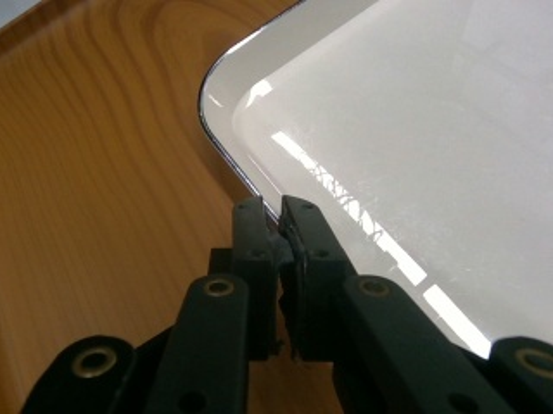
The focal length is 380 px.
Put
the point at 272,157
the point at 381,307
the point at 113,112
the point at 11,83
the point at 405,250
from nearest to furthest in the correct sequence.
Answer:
the point at 381,307 → the point at 405,250 → the point at 272,157 → the point at 113,112 → the point at 11,83

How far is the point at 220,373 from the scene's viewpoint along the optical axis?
49mm

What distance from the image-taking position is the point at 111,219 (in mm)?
147

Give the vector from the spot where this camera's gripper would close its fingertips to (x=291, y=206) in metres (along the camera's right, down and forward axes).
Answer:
(0.005, -0.007, -0.016)

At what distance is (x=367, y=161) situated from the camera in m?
0.14

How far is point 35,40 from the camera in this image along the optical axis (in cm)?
20.3

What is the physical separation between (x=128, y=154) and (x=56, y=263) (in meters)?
0.05

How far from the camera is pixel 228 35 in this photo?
17.7 cm

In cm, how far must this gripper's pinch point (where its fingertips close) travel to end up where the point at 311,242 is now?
3.3

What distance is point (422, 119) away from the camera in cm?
14.1

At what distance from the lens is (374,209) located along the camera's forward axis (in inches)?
5.15

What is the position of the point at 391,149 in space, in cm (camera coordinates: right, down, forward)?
(4.1, -2.1, 13.9)

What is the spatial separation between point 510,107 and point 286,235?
99 mm

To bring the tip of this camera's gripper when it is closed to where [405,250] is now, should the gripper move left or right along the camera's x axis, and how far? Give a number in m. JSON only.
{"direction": "right", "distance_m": 0.043}

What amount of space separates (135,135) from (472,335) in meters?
0.15

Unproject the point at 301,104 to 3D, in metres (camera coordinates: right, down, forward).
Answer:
(0.010, -0.041, 0.152)

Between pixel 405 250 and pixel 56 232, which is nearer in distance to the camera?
pixel 405 250

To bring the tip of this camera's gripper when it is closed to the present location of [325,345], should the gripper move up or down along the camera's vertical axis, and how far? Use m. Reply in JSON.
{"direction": "down", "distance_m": 0.022}

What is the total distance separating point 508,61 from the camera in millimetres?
145

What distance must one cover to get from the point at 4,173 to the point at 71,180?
0.131 feet

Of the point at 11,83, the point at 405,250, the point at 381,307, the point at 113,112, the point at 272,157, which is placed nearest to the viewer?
the point at 381,307

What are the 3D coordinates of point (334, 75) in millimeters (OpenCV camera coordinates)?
(23, -54, 156)

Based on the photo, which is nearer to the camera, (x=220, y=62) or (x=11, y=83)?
(x=220, y=62)

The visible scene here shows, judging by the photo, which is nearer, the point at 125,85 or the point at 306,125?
the point at 306,125

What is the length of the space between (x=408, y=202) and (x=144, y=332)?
0.10m

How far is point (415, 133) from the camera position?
13.9 centimetres
